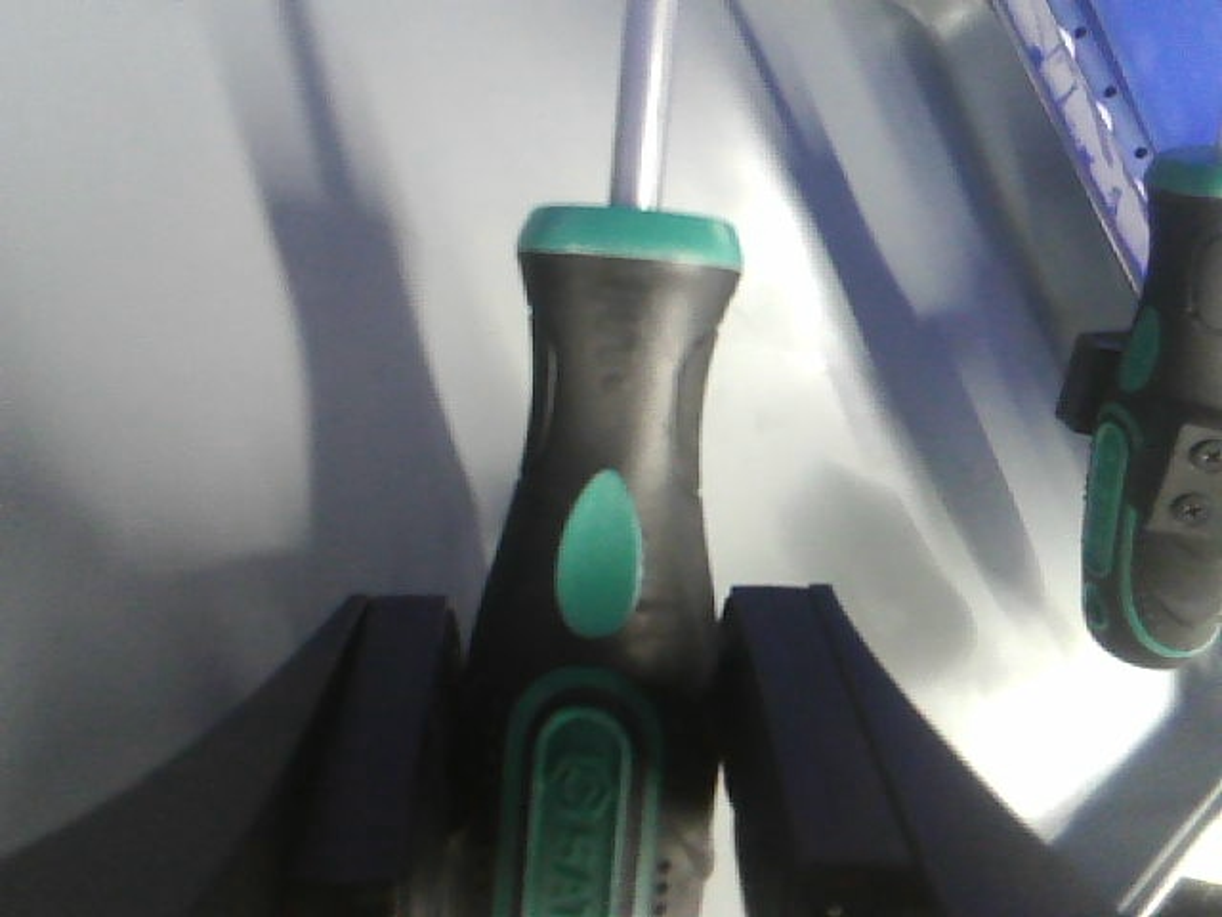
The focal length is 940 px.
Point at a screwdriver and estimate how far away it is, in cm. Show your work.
Pixel: (1152, 526)
Opposite edges: (1152, 163), (1152, 667)
Size in pixels = 667 - 163 = 504 px
Real size ≈ 9.8 cm
Depth = focal length × real size / size in pixels = 940 × 9.8 / 504 = 18.3 cm
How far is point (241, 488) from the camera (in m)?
0.144
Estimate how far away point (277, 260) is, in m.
0.156
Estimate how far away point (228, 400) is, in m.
0.146
